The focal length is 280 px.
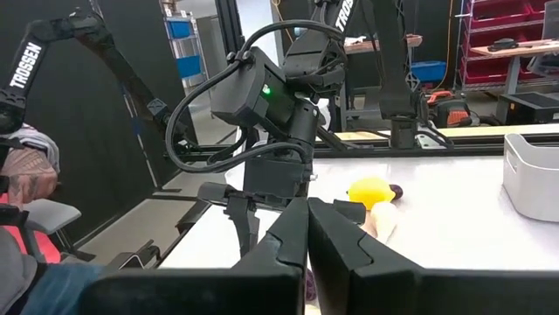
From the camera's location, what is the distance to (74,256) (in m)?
1.817

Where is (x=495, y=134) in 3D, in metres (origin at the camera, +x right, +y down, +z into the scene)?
(0.489, -0.055, 0.634)

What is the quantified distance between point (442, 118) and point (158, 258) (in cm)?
204.4

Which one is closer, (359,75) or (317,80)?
(317,80)

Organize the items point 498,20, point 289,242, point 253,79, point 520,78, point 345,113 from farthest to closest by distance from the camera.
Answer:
point 498,20 → point 520,78 → point 345,113 → point 253,79 → point 289,242

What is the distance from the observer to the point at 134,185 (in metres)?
2.349

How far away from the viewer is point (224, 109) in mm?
279

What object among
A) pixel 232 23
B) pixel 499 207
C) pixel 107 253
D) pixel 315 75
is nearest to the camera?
pixel 315 75

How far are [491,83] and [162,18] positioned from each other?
380.4 cm

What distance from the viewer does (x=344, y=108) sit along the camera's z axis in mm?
2699

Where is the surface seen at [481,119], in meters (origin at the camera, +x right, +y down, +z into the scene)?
(1.485, -0.288, 2.060)

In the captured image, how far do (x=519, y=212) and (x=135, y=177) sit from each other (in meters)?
2.502

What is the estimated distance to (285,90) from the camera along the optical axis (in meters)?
0.308

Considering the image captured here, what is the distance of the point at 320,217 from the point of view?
85mm

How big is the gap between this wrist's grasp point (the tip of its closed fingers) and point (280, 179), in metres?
0.157

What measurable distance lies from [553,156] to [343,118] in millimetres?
2299

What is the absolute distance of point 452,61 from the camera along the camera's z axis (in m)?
3.583

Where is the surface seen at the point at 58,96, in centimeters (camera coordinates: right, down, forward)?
(-143.7, -40.2, 181.8)

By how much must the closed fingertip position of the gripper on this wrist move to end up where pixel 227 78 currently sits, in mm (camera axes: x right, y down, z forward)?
(-65, -102, 186)

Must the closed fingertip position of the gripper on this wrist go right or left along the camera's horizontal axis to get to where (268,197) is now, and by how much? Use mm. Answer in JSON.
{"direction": "left", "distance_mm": 23}

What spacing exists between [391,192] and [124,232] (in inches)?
82.54

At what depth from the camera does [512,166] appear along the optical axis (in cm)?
41.0

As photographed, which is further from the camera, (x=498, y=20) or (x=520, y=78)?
(x=498, y=20)

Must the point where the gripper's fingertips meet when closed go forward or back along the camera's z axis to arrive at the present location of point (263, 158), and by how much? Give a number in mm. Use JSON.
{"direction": "forward", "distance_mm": 162}

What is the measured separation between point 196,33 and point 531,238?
3916mm

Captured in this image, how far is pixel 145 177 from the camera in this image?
2.453 m

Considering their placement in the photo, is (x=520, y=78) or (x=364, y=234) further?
(x=520, y=78)
